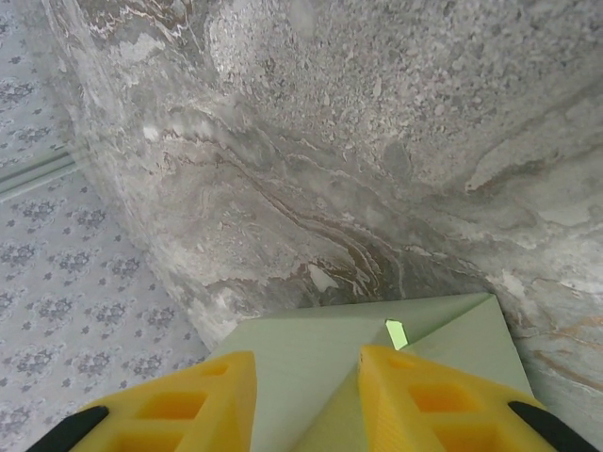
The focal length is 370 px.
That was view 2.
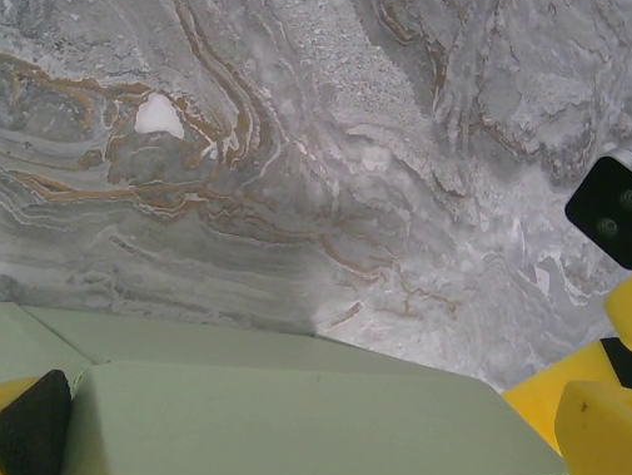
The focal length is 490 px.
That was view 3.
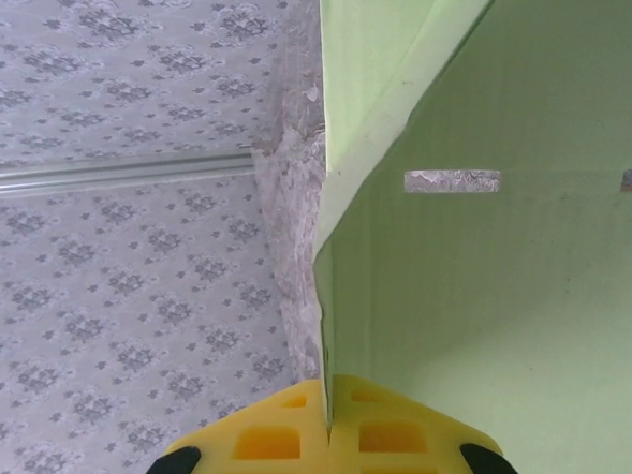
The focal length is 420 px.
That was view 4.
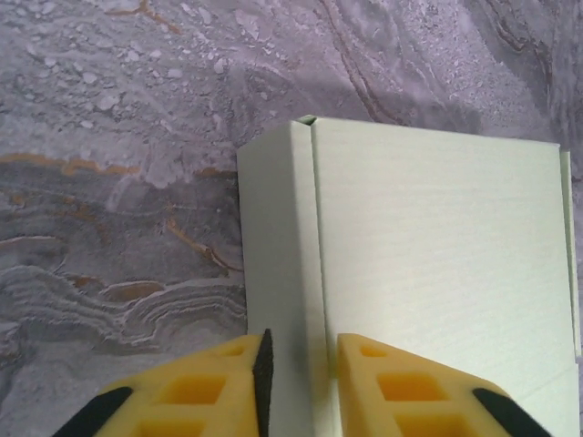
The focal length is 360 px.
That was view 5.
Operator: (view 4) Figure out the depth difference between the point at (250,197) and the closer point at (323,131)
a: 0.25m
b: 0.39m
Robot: b
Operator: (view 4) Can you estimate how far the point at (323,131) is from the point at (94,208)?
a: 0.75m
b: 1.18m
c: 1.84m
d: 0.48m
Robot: d
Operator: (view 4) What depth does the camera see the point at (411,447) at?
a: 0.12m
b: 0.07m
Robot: b
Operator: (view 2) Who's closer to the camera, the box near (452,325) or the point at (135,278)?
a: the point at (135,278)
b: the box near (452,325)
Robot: b
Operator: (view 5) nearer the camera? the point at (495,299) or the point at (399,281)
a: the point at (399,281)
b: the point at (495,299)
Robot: a
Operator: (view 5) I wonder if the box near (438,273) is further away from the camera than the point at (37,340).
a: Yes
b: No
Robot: a
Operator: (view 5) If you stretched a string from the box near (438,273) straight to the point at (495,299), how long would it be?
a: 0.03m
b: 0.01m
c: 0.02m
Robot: a
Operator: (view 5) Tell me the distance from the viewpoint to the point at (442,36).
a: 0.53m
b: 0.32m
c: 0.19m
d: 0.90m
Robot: c
